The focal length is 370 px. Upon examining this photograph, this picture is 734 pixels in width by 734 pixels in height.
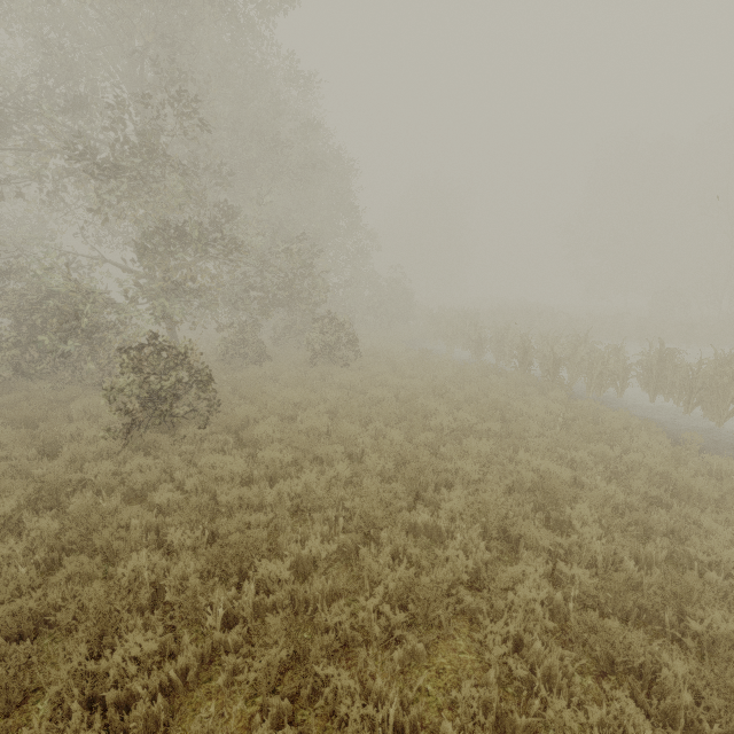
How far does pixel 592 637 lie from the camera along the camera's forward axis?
3.62 metres

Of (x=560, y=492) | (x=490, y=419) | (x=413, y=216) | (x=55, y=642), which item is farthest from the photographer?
(x=413, y=216)

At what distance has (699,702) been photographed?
325 centimetres

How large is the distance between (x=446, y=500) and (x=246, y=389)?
734 cm

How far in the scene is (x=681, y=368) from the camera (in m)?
11.3

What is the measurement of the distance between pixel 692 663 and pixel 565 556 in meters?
1.92

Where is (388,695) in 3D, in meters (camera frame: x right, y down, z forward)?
(0.18, 2.78, 3.11)

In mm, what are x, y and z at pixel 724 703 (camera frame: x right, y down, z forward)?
(2928, 2759, 3008)

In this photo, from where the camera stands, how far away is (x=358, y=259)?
958 inches

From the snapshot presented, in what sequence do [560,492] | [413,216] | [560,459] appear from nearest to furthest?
[560,492]
[560,459]
[413,216]

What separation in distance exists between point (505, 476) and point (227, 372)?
10.2 meters

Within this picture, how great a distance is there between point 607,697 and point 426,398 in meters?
8.11

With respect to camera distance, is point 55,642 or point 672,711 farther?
point 55,642

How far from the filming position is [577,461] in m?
7.20

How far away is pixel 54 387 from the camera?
11.5m

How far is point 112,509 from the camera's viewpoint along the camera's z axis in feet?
17.7

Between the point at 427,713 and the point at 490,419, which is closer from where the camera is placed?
the point at 427,713

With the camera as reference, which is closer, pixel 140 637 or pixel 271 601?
pixel 140 637

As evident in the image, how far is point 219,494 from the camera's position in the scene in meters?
6.08

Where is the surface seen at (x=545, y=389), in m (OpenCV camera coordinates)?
(5.94, 0.74, 12.22)
